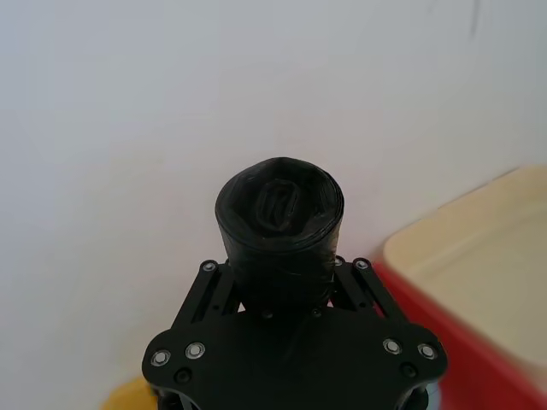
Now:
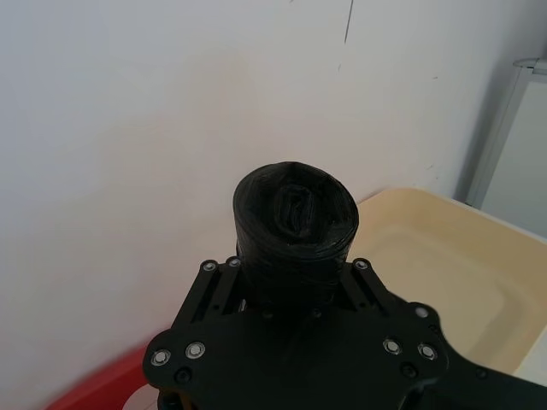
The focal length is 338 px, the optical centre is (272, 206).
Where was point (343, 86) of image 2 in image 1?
[458, 76]
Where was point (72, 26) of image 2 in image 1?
[285, 58]
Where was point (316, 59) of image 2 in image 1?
[435, 57]
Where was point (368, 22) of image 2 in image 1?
[478, 20]
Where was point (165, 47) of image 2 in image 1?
[332, 63]
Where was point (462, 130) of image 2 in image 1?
out of view
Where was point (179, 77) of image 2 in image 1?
[340, 82]
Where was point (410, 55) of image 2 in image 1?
[523, 41]
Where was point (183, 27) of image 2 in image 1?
[343, 48]
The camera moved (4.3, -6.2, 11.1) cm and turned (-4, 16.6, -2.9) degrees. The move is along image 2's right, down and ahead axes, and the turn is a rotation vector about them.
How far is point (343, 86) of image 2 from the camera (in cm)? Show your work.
In image 1: (458, 76)
Lens distortion: small
Corrected for the turn = (458, 76) rotated by (4, -16.6, 2.9) degrees = (355, 70)
Parallax in y = 70 - 86 = -16 px
Pixels from centre = 70 - 206 = -136 px
Depth = (focal length * move down - pixels from centre * move ahead) / parallax = (338 * (-6.2) - (-136) * 11.1) / (-16) = (-2095.6 - (-1509.6)) / (-16) = -586 / (-16) = 36.6 cm
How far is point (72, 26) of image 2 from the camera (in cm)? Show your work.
In image 1: (285, 58)
Lens distortion: small
Corrected for the turn = (285, 58) rotated by (4, -16.6, 2.9) degrees = (193, 22)
Parallax in x = 193 - 72 = 121 px
Pixels from centre = 193 - 272 = -79 px
Depth = (focal length * move right - pixels from centre * move ahead) / parallax = (338 * 4.3 - (-79) * 11.1) / 121 = (1453.4 - (-876.9)) / 121 = 2330.3 / 121 = 19.3 cm
